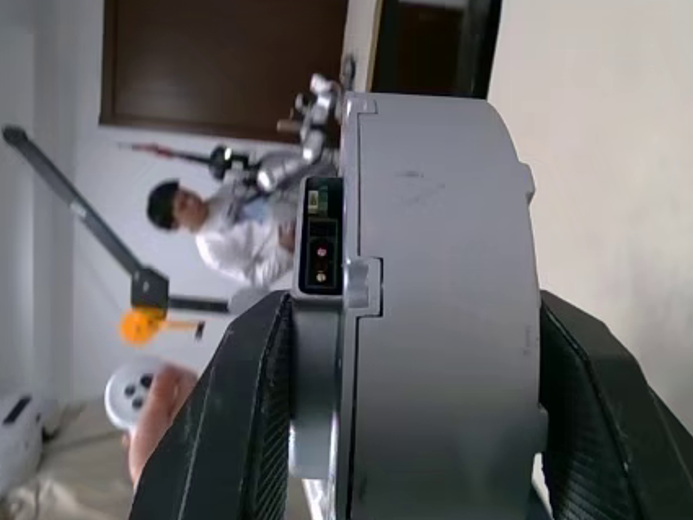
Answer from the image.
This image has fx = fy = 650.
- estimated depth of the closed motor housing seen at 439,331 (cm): 8
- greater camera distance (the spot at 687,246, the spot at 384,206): spot at 687,246
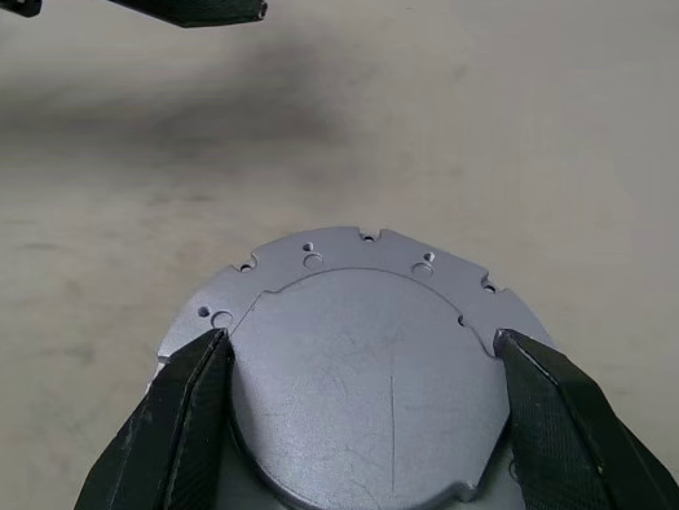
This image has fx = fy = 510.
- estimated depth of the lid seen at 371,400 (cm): 9
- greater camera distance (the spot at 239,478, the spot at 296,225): spot at 296,225
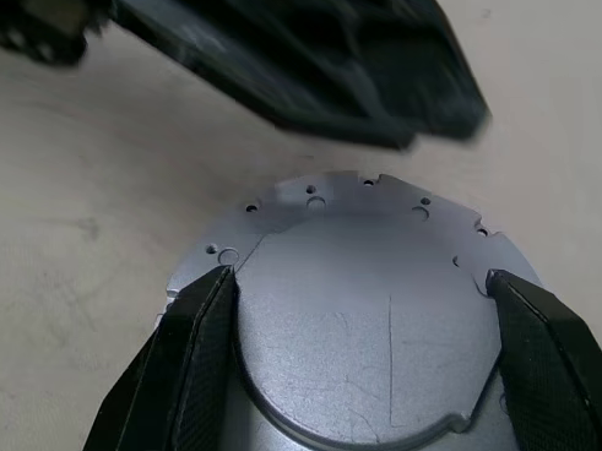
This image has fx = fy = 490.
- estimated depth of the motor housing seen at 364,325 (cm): 9
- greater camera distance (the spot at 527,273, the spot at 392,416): spot at 527,273
